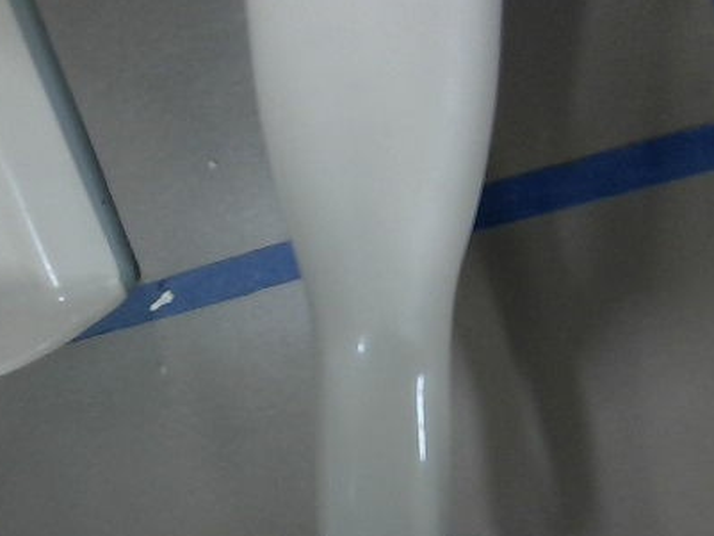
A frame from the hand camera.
As far as I can tell, the spot at pixel [609, 510] is 20.6 centimetres from the camera.
The distance from the spot at pixel [479, 219] to the spot at pixel [609, 510] is 8.2 centimetres.
The camera sees the spot at pixel [442, 29] at a depth of 12.0 centimetres.
